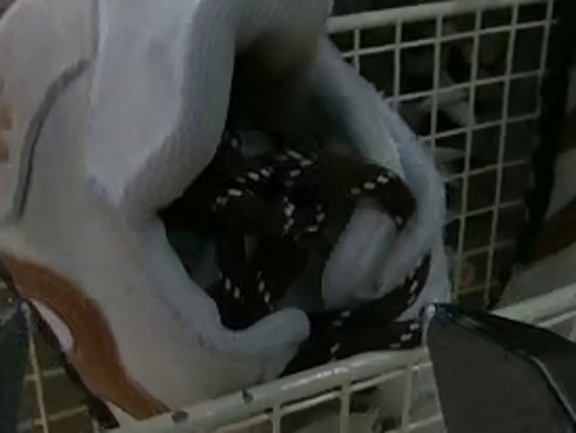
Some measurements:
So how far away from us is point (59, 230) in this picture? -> Roughly 135 mm from the viewpoint.
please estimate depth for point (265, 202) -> I'd say 132 mm.
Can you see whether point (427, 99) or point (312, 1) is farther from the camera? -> Point (427, 99).
